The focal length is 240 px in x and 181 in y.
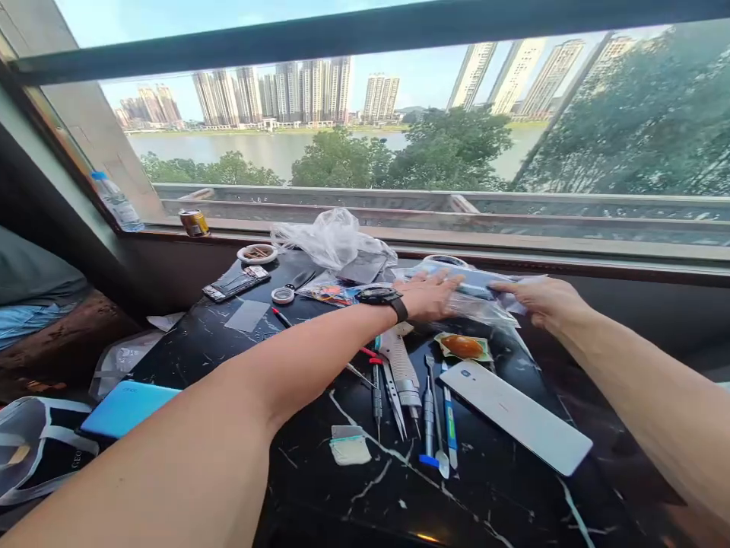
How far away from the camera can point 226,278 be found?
1.523ft

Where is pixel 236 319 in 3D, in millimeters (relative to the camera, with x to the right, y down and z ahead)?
(-229, 109, 384)

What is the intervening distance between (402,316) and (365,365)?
5.14 inches

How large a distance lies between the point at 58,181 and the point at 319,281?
74.7 cm

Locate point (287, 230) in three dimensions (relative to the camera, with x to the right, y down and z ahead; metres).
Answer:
(-0.189, -0.144, 0.560)

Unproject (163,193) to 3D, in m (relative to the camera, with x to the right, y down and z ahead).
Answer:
(-0.945, -0.517, 0.914)

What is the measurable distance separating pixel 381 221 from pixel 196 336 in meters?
0.674

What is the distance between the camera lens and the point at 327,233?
548 mm

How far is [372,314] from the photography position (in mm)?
270

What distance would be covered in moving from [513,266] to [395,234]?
0.994ft

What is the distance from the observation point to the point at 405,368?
0.351 metres

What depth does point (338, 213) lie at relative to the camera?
532 mm

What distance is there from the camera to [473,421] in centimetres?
33.7

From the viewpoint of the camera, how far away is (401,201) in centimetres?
109.7

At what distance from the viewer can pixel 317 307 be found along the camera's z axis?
46.8cm

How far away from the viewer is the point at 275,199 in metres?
1.040
